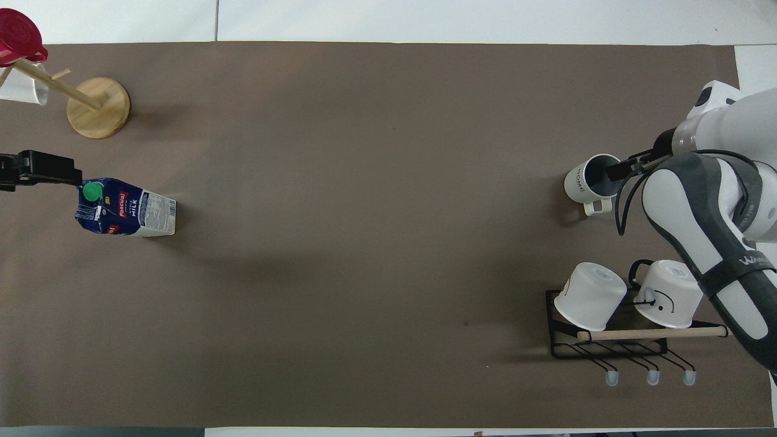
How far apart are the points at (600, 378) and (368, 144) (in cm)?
65.4
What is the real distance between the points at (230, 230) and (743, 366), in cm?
105.8
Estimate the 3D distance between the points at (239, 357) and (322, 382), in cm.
17.1
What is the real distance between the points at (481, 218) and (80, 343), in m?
0.841
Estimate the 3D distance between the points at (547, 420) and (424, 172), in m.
0.549
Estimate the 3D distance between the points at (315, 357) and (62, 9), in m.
0.944
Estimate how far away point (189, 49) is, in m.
0.895
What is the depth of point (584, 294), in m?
0.697
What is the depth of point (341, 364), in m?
0.823
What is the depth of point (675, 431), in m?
0.811
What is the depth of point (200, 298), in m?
0.836
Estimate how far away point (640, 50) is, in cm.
89.2
